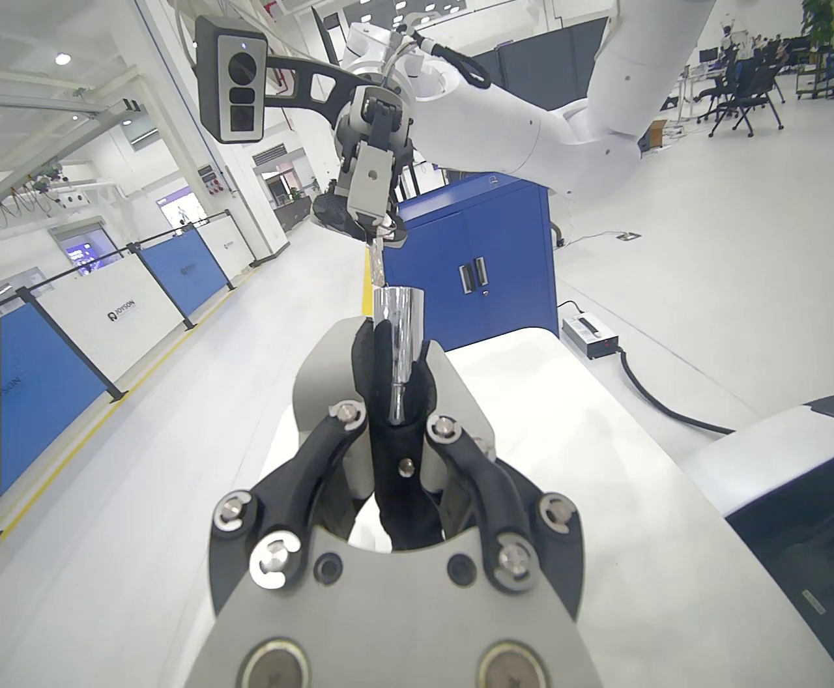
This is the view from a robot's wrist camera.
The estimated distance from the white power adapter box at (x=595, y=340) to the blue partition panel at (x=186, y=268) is 4.76 metres.
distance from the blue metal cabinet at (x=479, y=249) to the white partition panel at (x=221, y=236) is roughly 5.31 metres
